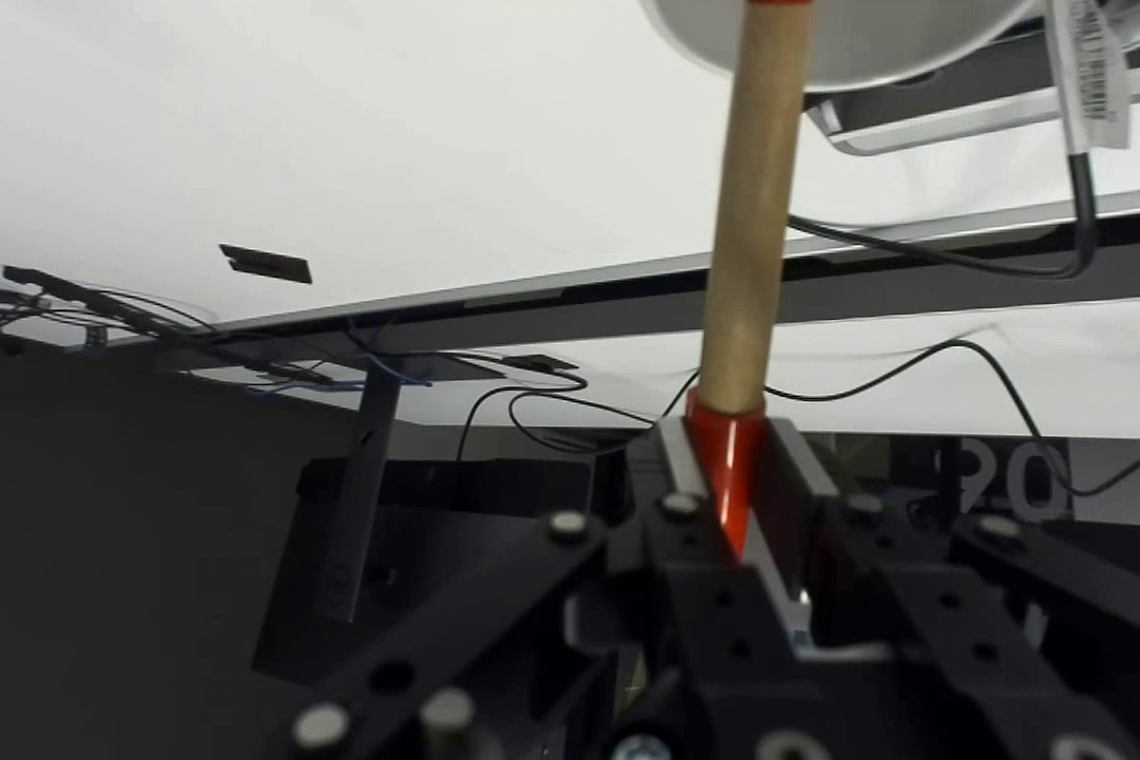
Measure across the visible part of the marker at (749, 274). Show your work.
Actual size ≈ 1.4 cm
Edges: (709, 270), (780, 278)
Size in the image = √((780 − 709)² + (278 − 270)²) = 71 px
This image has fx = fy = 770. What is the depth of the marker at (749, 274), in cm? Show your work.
Depth = focal length × actual size ÷ size in the image = 770 × 1.4 ÷ 71 = 15.2 cm
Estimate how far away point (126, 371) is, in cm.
147.9
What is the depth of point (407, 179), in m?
0.517
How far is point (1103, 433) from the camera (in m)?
1.064
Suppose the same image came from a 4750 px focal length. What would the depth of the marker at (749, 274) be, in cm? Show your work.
Depth = focal length × actual size ÷ size in the image = 4750 × 1.4 ÷ 71 = 93.7 cm
